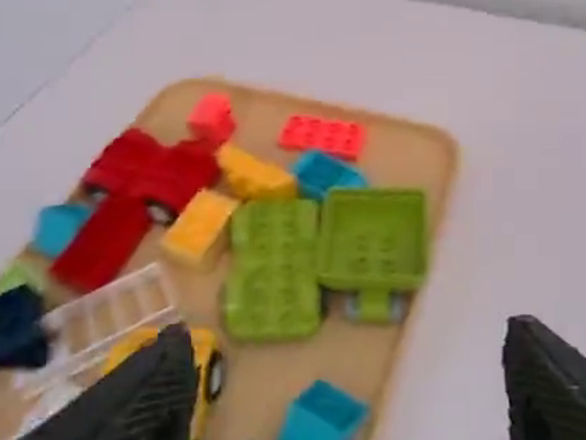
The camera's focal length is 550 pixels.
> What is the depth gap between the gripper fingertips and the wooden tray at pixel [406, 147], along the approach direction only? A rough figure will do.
Depth-wise, along the approach, the wooden tray at pixel [406, 147] lies in front of the fingers by 32 centimetres.
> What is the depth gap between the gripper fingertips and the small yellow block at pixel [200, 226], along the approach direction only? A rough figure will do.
Depth-wise, along the approach, the small yellow block at pixel [200, 226] lies in front of the fingers by 23 centimetres.
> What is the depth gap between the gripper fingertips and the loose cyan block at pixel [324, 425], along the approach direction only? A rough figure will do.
Depth-wise, along the approach, the loose cyan block at pixel [324, 425] lies in front of the fingers by 11 centimetres.
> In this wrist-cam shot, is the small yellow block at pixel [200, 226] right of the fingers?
No.
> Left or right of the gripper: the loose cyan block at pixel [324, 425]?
Relative to the end effector, the loose cyan block at pixel [324, 425] falls on the left.
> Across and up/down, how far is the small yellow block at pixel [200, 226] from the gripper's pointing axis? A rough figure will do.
To line the gripper up with the small yellow block at pixel [200, 226] in its own frame, it should move 10 centimetres to the left and 13 centimetres down.
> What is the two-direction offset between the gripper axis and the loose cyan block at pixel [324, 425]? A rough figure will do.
In the tool frame, pointing the fingers straight at the loose cyan block at pixel [324, 425] calls for a shift of 1 centimetre to the left and 17 centimetres down.
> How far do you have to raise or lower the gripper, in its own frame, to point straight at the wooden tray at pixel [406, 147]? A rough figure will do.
The gripper's vertical error to the wooden tray at pixel [406, 147], expressed in its own frame, is 11 centimetres down.
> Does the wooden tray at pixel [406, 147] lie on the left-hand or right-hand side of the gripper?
In the photo, the wooden tray at pixel [406, 147] is found to the right of the gripper.
